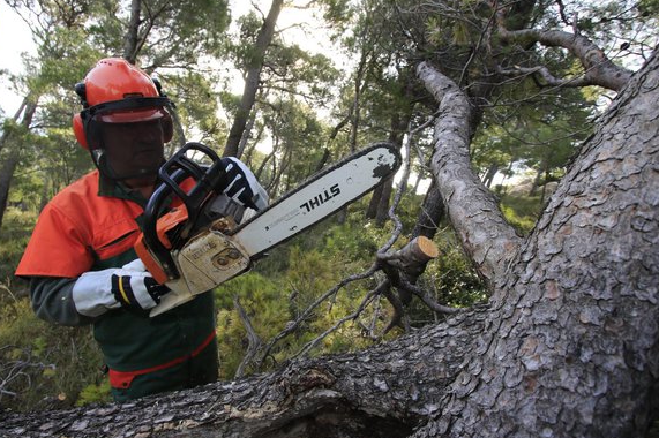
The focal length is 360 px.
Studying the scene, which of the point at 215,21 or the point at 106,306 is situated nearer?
the point at 106,306

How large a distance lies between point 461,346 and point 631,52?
6.48 ft

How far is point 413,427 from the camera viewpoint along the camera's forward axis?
101 cm

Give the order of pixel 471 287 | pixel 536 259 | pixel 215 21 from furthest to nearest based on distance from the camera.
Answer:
1. pixel 215 21
2. pixel 471 287
3. pixel 536 259

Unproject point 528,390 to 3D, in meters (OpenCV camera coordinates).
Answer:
(0.38, 0.33, 0.69)

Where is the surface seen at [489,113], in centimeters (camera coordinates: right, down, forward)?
(171, -112, 386)

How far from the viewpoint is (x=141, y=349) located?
1.61 metres

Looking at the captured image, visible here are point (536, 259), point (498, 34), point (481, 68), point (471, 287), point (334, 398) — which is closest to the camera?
point (536, 259)

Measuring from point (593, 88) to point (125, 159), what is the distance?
4.02m

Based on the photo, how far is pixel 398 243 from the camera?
4.76m

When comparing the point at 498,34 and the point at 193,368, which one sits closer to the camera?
the point at 193,368

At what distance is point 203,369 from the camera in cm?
185

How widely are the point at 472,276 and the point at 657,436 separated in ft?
12.0

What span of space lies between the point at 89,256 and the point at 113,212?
22 centimetres

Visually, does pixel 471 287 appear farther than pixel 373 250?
No

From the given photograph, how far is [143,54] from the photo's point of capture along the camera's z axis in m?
8.03

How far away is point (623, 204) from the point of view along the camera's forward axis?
682 millimetres

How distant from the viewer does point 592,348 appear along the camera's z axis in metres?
0.65

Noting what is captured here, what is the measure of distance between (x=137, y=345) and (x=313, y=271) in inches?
83.9

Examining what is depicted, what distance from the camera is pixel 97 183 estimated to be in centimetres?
163

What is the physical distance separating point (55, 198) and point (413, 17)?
3.44 metres

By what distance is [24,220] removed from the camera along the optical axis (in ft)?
55.3

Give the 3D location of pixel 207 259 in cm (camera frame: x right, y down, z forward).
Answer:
(-47, 16, 136)
